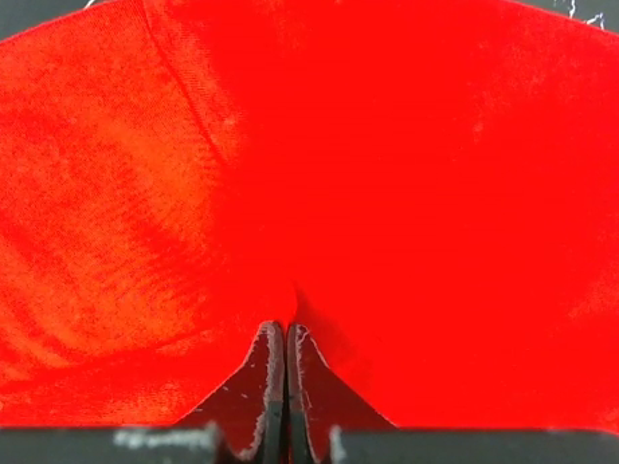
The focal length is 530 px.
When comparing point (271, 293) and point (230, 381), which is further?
point (271, 293)

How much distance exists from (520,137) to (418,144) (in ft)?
0.099

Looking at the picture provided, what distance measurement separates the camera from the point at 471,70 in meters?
0.159

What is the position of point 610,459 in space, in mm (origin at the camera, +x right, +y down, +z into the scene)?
(19, 14, 33)

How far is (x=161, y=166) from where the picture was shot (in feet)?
0.514

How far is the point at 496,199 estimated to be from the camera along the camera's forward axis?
0.159 m

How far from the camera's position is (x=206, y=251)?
15.7cm

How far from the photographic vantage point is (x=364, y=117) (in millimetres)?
159

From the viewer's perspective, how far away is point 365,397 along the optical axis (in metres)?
0.158

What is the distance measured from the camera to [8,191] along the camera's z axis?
0.516ft

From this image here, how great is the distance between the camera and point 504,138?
0.159 metres

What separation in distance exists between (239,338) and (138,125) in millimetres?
71

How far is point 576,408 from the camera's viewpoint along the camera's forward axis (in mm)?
157

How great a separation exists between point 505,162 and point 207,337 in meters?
0.103

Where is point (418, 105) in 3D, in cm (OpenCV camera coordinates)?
(3.2, -3.7, 15.9)

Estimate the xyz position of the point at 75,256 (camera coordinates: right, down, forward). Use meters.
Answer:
(-0.071, 0.008, 0.157)

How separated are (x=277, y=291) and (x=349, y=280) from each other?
22mm

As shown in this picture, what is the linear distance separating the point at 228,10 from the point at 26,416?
0.455 feet

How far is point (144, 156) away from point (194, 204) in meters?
0.021

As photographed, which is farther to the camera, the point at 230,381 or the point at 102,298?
the point at 102,298
